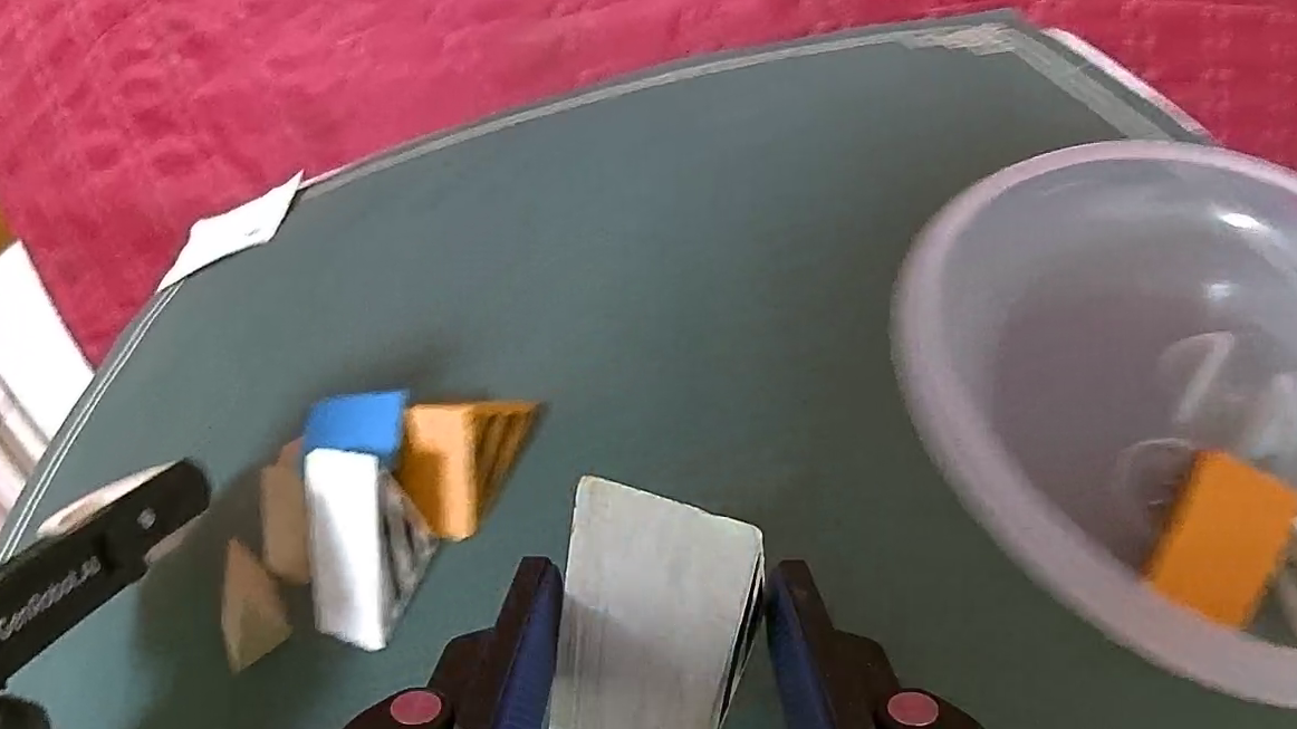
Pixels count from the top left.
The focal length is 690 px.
If the robot collected items in top-down order as shown in the photo, which of the orange striped block at (463, 463) or the tan wedge would be collected later?
[A] the orange striped block
[B] the tan wedge
Answer:
B
If the wrist camera were aimed at the orange striped block at (463, 463), which way should it pan to aim at the tan wedge, right or left?
[A] left
[B] right
Answer:
A
Does nudging the orange striped block at (463, 463) on its right side, as the camera sees it, move it closer or farther, relative to the tan wedge?
[A] farther
[B] closer
Answer:
B
